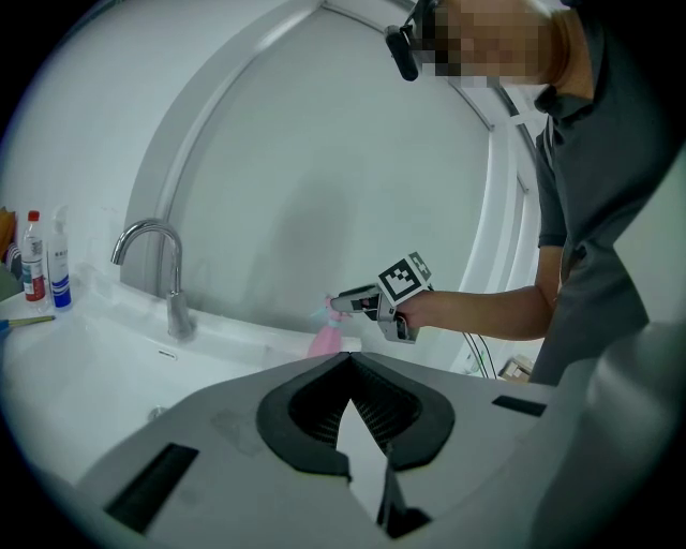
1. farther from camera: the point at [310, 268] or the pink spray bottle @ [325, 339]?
The point at [310, 268] is further away.
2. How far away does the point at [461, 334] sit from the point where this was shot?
88.1 centimeters, roughly.
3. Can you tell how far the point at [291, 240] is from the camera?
It's about 55.7 centimeters away.
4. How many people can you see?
One
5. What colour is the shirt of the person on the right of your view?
Dark grey
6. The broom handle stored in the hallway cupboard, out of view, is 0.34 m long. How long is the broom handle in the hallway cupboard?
0.34 m
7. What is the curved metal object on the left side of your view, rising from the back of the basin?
A faucet
